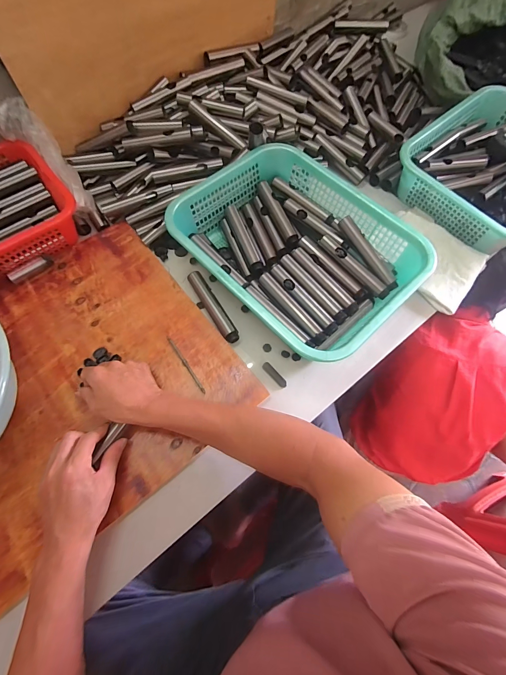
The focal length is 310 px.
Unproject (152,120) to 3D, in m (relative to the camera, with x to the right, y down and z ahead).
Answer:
(-0.206, -0.445, 0.641)

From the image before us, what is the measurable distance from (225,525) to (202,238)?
2.446 feet

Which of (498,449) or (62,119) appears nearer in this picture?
(62,119)

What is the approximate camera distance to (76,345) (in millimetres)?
517

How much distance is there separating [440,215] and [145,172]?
1.979ft

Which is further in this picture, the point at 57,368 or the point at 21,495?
the point at 57,368

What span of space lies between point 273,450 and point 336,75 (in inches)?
34.89

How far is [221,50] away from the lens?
70.3cm

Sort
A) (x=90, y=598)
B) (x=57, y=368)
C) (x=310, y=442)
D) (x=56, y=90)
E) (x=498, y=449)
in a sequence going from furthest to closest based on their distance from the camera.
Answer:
(x=498, y=449) → (x=56, y=90) → (x=57, y=368) → (x=90, y=598) → (x=310, y=442)

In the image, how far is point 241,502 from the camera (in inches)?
34.27

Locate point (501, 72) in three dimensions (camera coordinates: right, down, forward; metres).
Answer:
(0.587, -0.626, 0.738)

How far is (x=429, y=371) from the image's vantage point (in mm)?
688

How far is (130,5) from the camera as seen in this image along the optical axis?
56.6 centimetres

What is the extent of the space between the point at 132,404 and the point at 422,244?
500 mm

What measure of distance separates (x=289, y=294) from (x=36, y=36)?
0.58 meters

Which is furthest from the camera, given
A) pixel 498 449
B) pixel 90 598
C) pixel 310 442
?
pixel 498 449

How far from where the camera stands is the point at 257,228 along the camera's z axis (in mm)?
608

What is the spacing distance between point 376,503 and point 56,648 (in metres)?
0.35

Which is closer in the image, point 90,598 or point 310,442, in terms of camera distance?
point 310,442

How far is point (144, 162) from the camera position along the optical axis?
0.65 metres

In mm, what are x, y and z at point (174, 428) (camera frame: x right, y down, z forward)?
(-100, 116, 398)

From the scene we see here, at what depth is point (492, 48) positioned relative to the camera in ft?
2.50

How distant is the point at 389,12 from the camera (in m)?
0.95
